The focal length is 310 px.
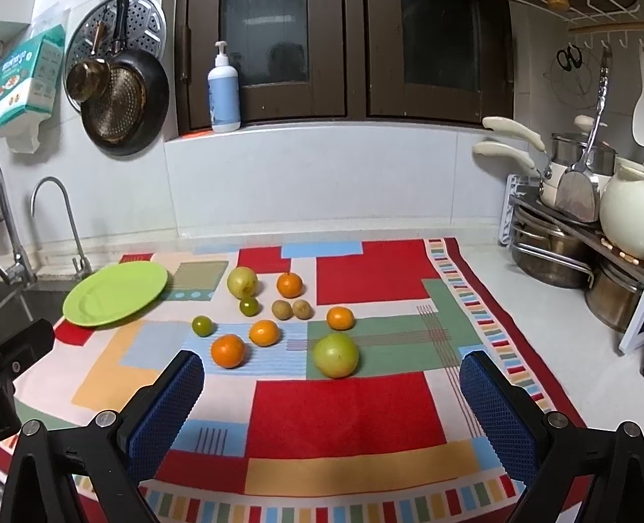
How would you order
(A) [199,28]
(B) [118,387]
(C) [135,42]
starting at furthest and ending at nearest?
1. (A) [199,28]
2. (C) [135,42]
3. (B) [118,387]

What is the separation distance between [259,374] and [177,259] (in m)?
0.382

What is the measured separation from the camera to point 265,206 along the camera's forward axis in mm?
612

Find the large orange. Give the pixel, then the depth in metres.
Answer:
(228, 351), 0.336 metres

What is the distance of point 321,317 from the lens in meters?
0.436

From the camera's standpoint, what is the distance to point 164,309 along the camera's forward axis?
17.98 inches

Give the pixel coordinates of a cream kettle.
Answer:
(641, 220)

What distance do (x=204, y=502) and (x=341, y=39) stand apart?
0.749 metres

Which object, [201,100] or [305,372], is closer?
[305,372]

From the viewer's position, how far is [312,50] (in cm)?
53.3

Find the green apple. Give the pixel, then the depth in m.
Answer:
(336, 355), 0.317 m

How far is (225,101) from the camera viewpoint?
0.522 meters

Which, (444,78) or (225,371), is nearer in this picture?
(225,371)

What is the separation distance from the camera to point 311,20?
1.644 ft

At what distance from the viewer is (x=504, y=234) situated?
1.997 feet

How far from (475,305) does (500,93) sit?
506 millimetres

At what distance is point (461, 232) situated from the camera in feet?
2.053

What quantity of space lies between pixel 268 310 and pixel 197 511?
1.001ft

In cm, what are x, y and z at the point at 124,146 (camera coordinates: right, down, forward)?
(-40.4, -23.2, 51.4)

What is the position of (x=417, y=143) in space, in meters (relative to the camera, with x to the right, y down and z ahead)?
(0.185, -0.230, 0.559)
